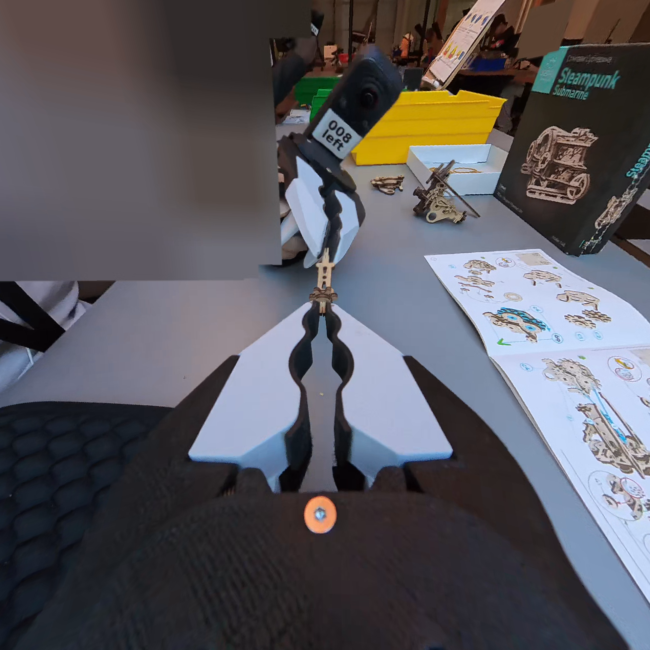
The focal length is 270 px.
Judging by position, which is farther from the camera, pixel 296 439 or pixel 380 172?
pixel 380 172

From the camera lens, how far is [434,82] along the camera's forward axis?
104.9 centimetres

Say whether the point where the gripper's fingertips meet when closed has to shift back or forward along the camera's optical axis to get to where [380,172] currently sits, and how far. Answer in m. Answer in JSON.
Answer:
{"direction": "forward", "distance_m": 0.398}

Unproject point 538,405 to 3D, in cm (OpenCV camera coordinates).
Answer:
(14.2, 5.3, 18.1)

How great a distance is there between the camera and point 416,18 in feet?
16.40

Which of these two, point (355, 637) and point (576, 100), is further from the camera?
point (576, 100)

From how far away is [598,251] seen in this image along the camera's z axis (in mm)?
312

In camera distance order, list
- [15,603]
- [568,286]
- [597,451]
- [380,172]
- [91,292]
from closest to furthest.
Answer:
[15,603], [597,451], [568,286], [91,292], [380,172]

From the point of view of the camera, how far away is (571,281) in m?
0.27

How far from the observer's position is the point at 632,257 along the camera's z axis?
30.9cm

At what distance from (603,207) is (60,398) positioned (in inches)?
19.93

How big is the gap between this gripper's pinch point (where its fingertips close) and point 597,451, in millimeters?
185

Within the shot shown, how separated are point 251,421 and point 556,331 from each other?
0.851 ft

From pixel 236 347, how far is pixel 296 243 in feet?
0.39

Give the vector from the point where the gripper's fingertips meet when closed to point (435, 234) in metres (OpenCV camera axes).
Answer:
(0.147, -0.107, 0.208)

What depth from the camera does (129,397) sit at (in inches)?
7.73

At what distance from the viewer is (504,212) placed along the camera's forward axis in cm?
40.4

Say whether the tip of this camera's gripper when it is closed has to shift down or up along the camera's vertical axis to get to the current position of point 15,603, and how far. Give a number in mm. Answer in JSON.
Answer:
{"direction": "down", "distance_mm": 125}

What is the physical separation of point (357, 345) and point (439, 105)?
617 millimetres

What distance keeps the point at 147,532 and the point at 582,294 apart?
1.137 feet

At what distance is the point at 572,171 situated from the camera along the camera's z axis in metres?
0.30

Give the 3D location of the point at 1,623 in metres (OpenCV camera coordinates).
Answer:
(-0.125, 0.115, 0.105)

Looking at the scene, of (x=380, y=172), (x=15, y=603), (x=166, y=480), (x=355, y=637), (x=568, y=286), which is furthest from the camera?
(x=380, y=172)

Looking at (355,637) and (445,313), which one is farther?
(445,313)

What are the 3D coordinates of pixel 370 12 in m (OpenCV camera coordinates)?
(0.791, -5.426, 4.738)

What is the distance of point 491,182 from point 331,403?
1.503ft

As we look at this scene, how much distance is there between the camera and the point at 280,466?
0.235 feet
